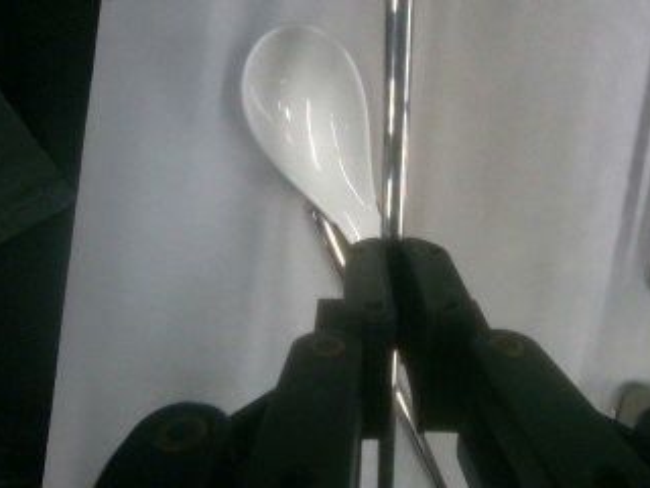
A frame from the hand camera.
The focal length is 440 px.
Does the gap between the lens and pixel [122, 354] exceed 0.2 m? Nope
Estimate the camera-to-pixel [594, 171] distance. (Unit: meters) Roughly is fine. 0.19 m
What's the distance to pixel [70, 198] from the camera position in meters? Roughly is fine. 0.20 m
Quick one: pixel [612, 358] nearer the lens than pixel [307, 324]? Nope
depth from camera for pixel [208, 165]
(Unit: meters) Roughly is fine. 0.16 m
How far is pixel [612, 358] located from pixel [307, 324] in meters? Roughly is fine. 0.15 m
